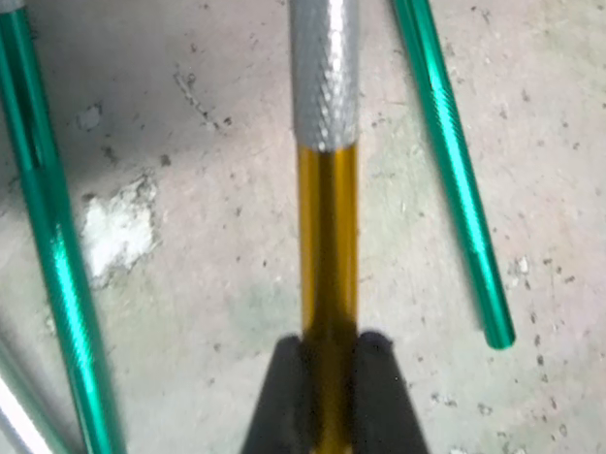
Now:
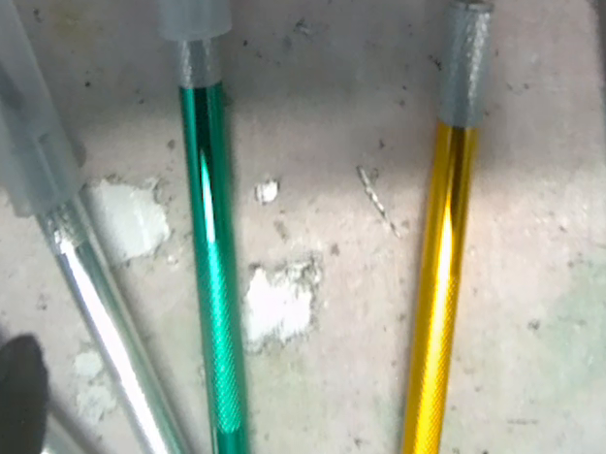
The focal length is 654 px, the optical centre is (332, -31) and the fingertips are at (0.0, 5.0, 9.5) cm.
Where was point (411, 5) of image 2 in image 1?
out of view
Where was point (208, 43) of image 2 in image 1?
out of view
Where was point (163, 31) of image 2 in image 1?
out of view
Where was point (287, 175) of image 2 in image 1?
[107, 97]
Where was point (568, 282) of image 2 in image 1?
[375, 141]
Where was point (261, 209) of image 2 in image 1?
[86, 137]
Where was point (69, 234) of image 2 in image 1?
out of view
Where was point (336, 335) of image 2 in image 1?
[180, 245]
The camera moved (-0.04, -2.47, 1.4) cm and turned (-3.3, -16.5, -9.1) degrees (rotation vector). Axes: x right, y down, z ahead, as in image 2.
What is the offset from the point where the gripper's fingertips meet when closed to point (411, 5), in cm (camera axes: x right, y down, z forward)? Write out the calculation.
Same point in image 1: out of view, so can't triangulate
Depth by eye ≈ 11.5 cm
Right of the camera = (x − centre x) × depth / focal length = (411 − 332) × 11.5 / 654 = 1.4 cm
Down from the camera = (y − centre y) × depth / focal length = (5 − (-31)) × 11.5 / 654 = 0.6 cm
From the fingertips = (right, down, depth) − fingertips = (1.4, 0.6, 11.5) − (0.0, 5.0, 9.5) = (1.4, -4.4, 2.0) cm
Would closing now pinch that exact spot? no
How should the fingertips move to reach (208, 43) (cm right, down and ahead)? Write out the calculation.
Same point in image 1: out of view, so can't triangulate
Depth by eye ≈ 10.9 cm
Right of the camera = (x − centre x) × depth / focal length = (208 − 332) × 10.9 / 654 = -2.1 cm
Down from the camera = (y − centre y) × depth / focal length = (43 − (-31)) × 10.9 / 654 = 1.2 cm
From the fingertips = (right, down, depth) − fingertips = (-2.1, 1.2, 10.9) − (0.0, 5.0, 9.5) = (-2.1, -3.8, 1.4) cm
Would closing now pinch that exact spot? no
